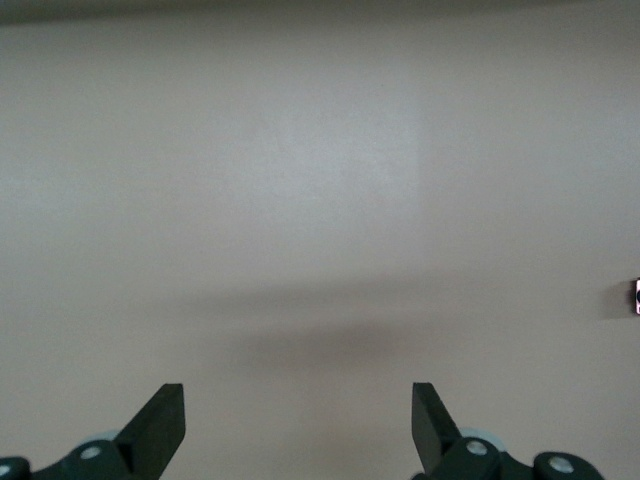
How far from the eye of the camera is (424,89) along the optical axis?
1.809 ft

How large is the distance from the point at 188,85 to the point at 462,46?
1.295 feet

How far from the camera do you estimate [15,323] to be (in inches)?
22.51

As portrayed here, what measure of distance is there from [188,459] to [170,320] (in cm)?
21.5

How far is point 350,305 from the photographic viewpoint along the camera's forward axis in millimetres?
570

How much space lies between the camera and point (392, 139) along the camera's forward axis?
556 millimetres

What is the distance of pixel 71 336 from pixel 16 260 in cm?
13.7

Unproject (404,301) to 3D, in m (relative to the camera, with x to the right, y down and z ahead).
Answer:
(0.119, 0.084, 0.569)

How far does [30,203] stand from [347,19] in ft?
1.74

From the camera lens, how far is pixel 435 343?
0.57 m

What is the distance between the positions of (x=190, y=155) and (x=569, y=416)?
2.246 ft

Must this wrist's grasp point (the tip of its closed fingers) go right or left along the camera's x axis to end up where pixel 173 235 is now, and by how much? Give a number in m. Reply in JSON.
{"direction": "left", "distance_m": 0.208}

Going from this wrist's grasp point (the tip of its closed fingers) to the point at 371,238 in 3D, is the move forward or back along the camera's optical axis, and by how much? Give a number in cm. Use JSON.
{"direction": "forward", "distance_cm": 40.0}

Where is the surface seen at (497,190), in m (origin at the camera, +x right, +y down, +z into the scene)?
(0.253, -0.078, 0.560)

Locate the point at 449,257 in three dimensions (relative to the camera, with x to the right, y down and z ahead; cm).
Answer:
(18.5, 1.9, 56.6)

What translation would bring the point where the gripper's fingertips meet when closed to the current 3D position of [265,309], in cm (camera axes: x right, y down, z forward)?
(-7.4, 3.3, 40.6)

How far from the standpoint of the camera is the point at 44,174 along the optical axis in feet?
1.83

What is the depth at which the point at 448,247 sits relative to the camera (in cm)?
56.5

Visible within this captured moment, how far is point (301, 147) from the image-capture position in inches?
21.91

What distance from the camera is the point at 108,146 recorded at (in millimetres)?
556

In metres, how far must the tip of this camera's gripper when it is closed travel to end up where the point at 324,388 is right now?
0.44

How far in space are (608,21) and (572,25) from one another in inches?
1.96
